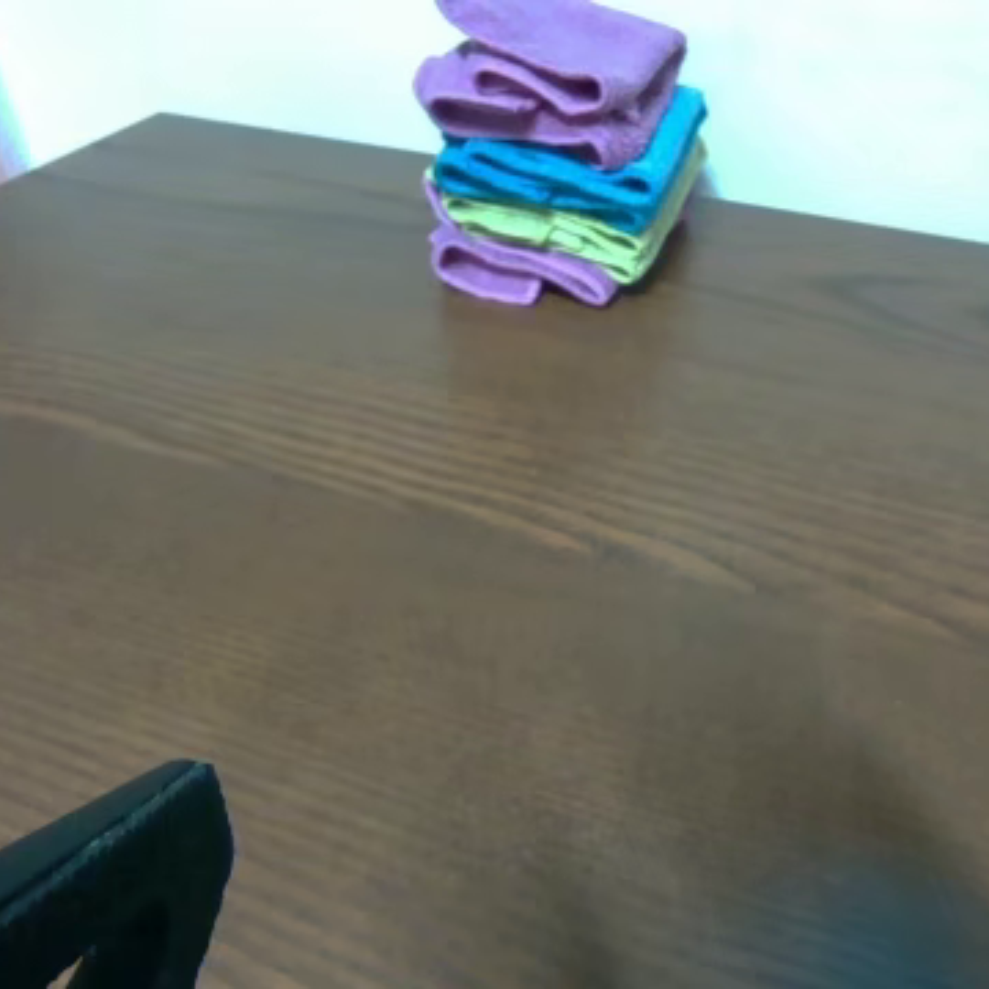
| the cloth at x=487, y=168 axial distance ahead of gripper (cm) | 40.7 |
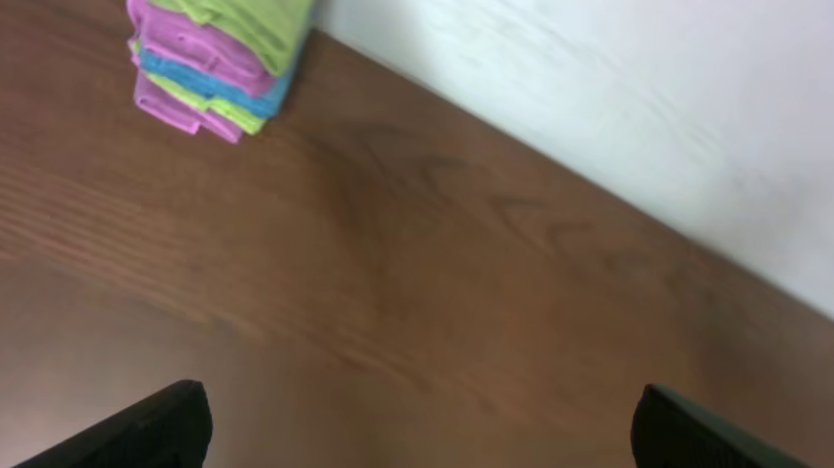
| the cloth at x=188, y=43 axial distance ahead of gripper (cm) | 33.1 |
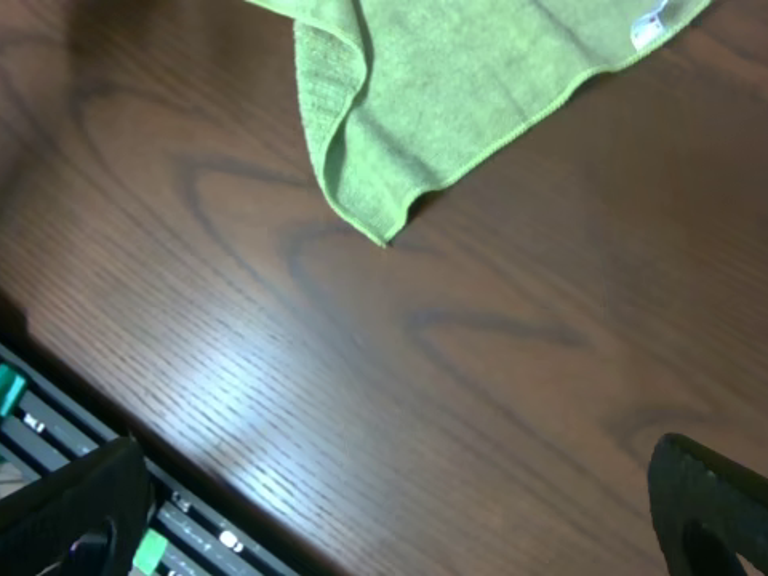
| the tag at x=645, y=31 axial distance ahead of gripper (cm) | 29.2 |
